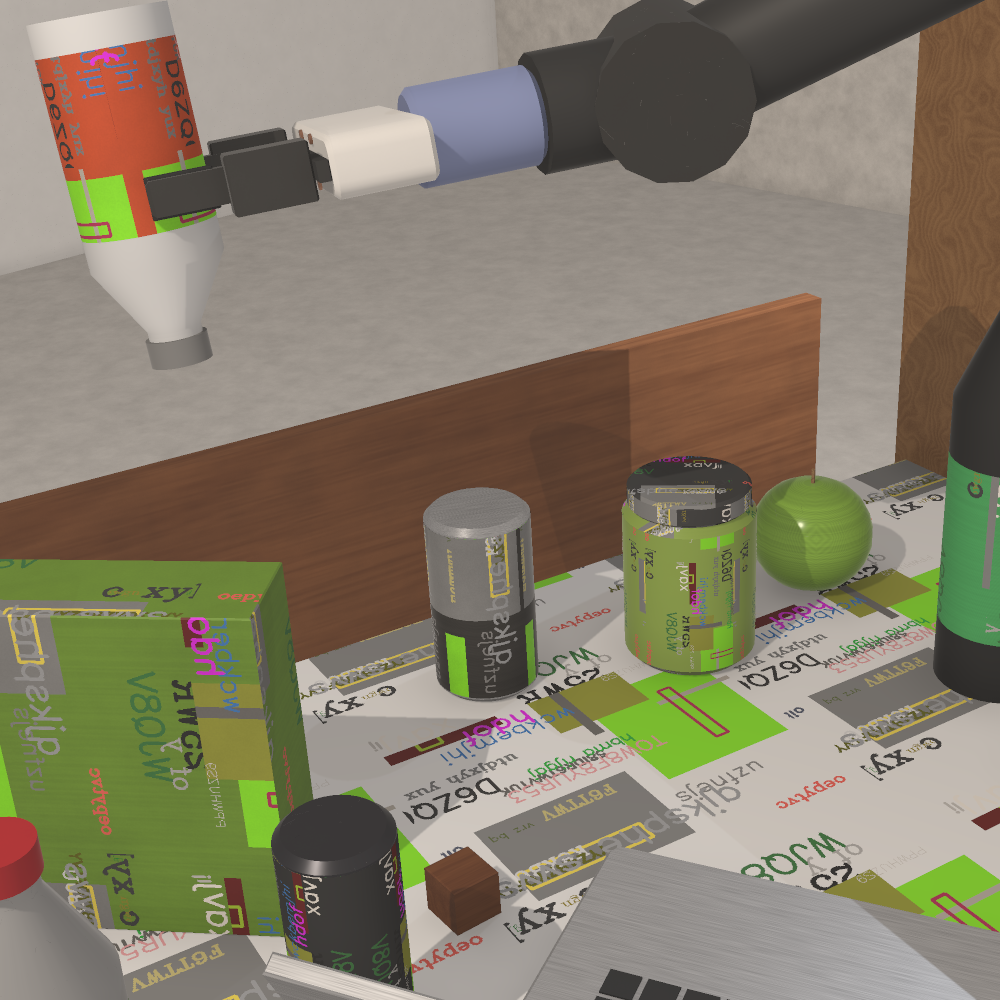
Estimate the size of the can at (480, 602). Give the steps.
Real span: about 13.4 cm
Edge pixels: (475, 488), (486, 701)
Apparent span = sqrt((486 - 475)^2 + (701 - 488)^2) = 213 px
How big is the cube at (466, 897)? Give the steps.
Real span: about 3.7 cm
Edge pixels: (446, 857), (480, 923)
Apparent span = sqrt((480 - 446)^2 + (923 - 857)^2) = 74 px
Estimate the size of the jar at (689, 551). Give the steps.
Real span: about 13.9 cm
Edge pixels: (689, 456), (689, 674)
Apparent span = 674 - 456 = 218 px
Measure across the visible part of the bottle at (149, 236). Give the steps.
Real span: about 16.4 cm
Edge pixels: (96, 12), (181, 367)
Apparent span = sqrt((181 - 96)^2 + (367 - 12)^2) = 365 px
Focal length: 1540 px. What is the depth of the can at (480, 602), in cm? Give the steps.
Distance = focal length * real span / apparent span = 1540 * 13.4 / 213 = 96.9 cm
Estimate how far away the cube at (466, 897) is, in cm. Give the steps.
Distance = focal length * real span / apparent span = 1540 * 3.7 / 74 = 77.0 cm
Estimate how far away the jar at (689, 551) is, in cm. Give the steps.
Distance = focal length * real span / apparent span = 1540 * 13.9 / 218 = 98.2 cm
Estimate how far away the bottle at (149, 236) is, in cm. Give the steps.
Distance = focal length * real span / apparent span = 1540 * 16.4 / 365 = 69.2 cm
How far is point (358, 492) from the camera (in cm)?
116.4
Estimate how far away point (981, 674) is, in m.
0.935
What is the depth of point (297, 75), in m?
4.601
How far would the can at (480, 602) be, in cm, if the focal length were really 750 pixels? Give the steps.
Distance = focal length * real span / apparent span = 750 * 13.4 / 213 = 47.2 cm
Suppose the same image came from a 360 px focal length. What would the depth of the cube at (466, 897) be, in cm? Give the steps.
Distance = focal length * real span / apparent span = 360 * 3.7 / 74 = 18.0 cm
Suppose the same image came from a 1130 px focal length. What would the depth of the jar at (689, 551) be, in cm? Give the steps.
Distance = focal length * real span / apparent span = 1130 * 13.9 / 218 = 72.1 cm
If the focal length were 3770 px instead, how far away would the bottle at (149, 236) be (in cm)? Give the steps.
Distance = focal length * real span / apparent span = 3770 * 16.4 / 365 = 169.4 cm
